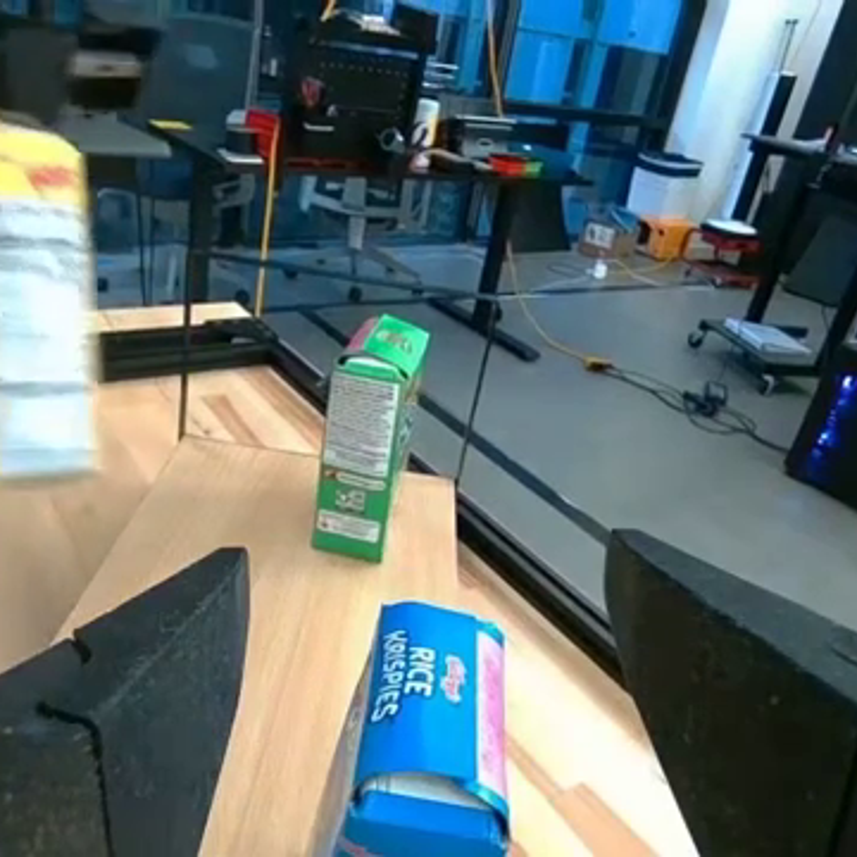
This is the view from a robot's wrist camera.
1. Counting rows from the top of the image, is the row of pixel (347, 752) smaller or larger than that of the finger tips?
larger
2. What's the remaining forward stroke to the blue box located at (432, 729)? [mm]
roughly 51 millimeters
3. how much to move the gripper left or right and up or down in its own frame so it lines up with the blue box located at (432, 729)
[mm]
7 millimeters right, 76 millimeters down
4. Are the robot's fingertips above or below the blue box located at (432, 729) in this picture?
above
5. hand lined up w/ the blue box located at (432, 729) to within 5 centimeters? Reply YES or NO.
NO
